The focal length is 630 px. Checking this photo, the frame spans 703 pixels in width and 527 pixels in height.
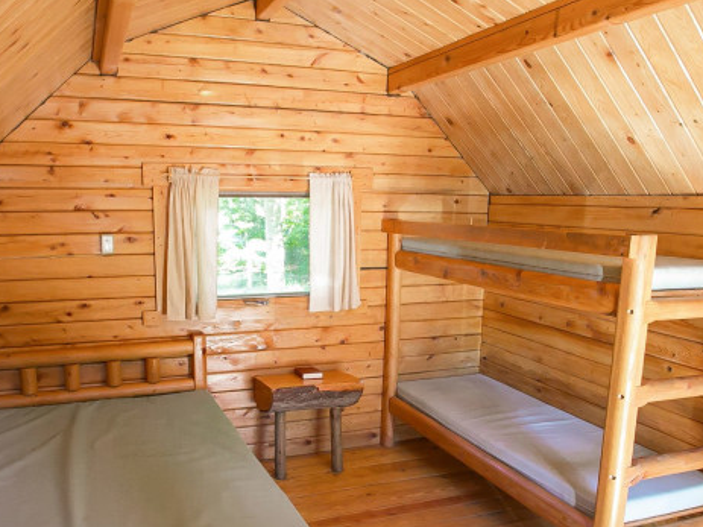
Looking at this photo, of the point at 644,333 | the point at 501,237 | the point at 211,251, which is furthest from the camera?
the point at 211,251

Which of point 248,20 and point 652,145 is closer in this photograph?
point 652,145

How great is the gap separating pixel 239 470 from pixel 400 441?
80.4 inches

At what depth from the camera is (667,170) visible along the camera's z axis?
3.11 metres

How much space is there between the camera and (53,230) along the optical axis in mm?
3325

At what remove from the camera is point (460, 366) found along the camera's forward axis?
4606mm

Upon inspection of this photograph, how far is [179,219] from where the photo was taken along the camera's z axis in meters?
3.53

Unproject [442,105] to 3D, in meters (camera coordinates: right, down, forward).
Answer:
(0.55, -0.97, 4.02)

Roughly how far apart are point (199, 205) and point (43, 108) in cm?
98

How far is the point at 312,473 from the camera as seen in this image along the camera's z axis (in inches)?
150

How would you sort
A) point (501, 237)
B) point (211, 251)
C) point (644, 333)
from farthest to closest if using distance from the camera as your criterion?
point (211, 251) → point (501, 237) → point (644, 333)

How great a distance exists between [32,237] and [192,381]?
121 cm

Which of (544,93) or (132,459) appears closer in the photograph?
(132,459)

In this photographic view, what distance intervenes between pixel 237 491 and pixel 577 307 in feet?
5.04

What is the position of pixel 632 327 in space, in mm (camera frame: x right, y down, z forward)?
(1046, 245, 2490)

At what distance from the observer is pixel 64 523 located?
6.56 feet

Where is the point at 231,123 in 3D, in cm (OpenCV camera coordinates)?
(-72, -82, 368)

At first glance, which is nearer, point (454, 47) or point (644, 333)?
point (644, 333)

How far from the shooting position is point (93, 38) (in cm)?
295

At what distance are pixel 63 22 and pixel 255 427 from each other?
2.57 m

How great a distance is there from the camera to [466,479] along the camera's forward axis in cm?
383

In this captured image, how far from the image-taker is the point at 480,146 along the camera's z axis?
4.09 metres

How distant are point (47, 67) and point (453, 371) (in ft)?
10.7
